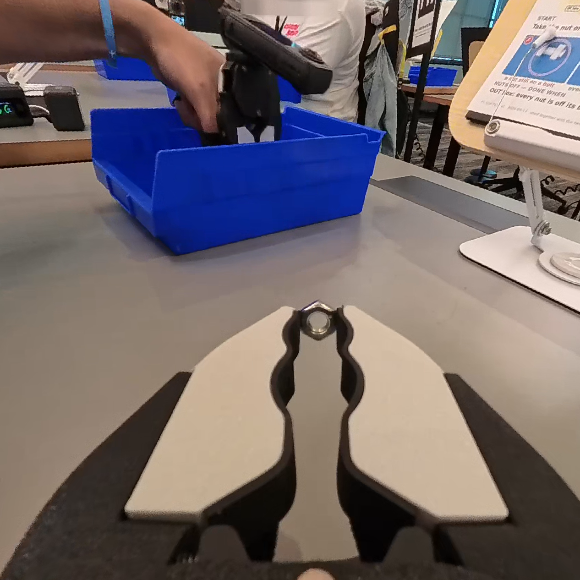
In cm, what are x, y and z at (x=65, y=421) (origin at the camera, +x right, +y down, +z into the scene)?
(-13.0, 7.9, 21.8)

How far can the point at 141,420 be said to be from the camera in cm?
8.0

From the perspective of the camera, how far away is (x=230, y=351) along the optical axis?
0.102 metres

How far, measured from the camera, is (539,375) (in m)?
0.255

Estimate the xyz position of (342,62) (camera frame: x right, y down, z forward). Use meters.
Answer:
(0.178, -0.711, 1.286)

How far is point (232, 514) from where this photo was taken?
0.061 m

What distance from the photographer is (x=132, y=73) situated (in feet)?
4.992

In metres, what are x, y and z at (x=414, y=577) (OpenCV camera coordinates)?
(0.017, 0.040, 0.044)

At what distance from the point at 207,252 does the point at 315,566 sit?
0.380 meters

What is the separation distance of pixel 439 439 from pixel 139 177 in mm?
540

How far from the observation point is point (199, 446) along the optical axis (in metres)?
0.073

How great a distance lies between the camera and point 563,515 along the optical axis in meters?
0.054

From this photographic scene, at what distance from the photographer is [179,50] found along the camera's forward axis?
42.6 centimetres

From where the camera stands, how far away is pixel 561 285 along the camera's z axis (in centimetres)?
36.5
